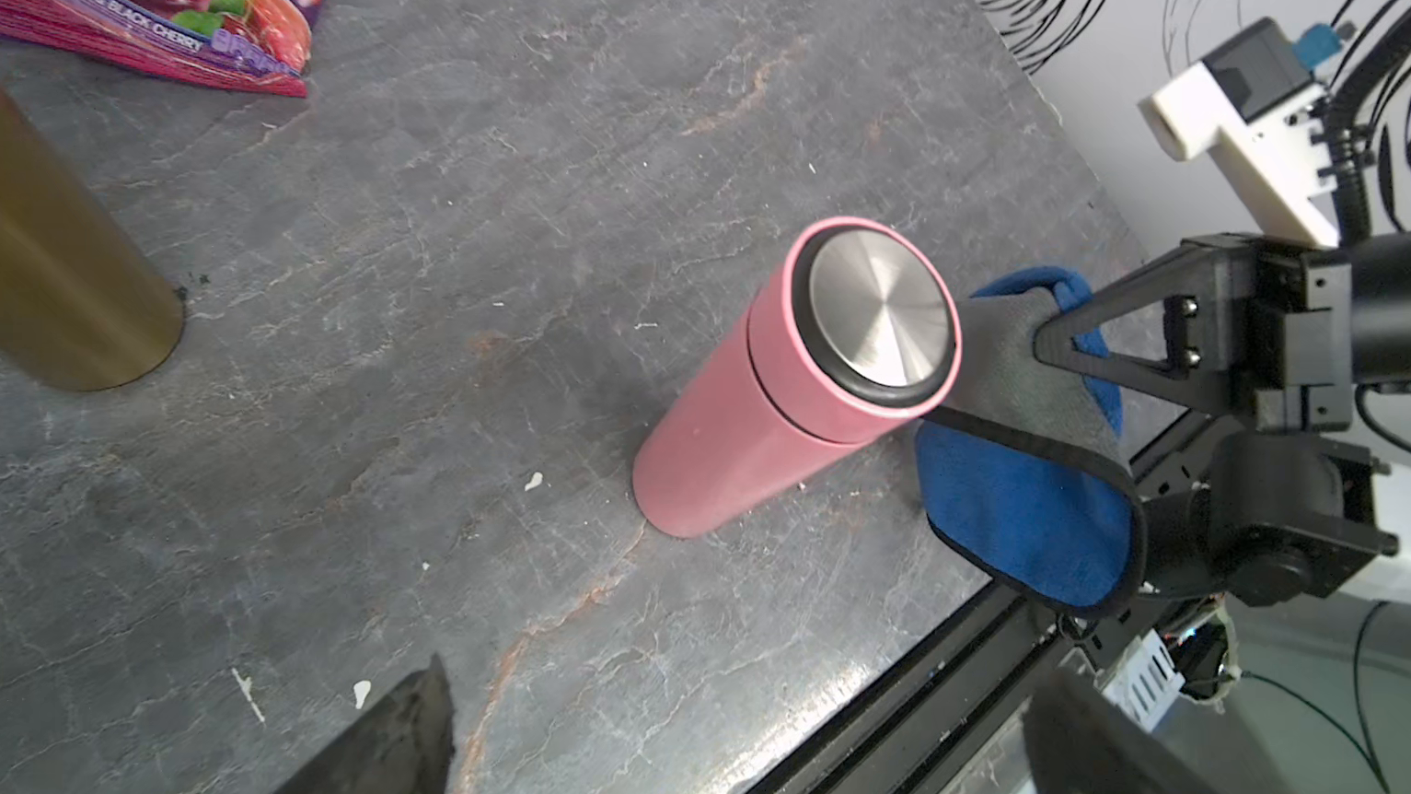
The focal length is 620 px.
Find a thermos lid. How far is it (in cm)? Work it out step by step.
Pixel: (872, 307)
Edges: (806, 249), (940, 383)
Size in pixels = sqrt((940 - 806)^2 + (383 - 249)^2) = 190 px
Real size ≈ 5.6 cm
Depth = focal length * real size / size in pixels = 620 * 5.6 / 190 = 18.3 cm
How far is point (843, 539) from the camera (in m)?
0.40
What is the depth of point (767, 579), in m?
0.37
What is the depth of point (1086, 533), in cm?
32.3
